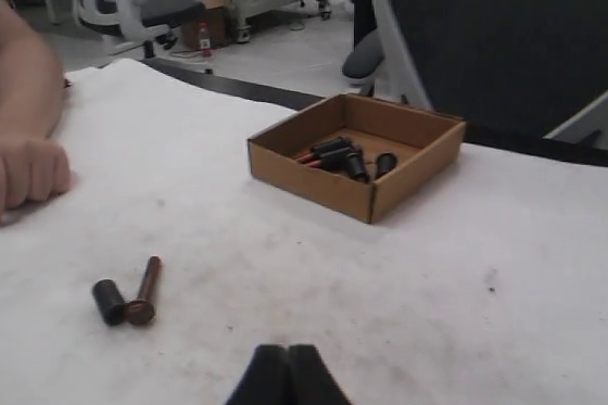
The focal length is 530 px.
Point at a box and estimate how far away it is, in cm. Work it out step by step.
Location: (308, 175)
Endpoints: (260, 132), (434, 176)
Span in pixels = sqrt((434 - 260)^2 + (176 - 132)^2) = 179 px
Physical span ≈ 17.5 cm
Distance from the camera = focal length * physical span / span in pixels = 530 * 17.5 / 179 = 51.8 cm
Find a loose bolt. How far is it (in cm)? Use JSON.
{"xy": [143, 285], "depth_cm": 39.4}
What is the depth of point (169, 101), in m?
0.719
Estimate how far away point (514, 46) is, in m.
0.716
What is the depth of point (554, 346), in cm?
34.0
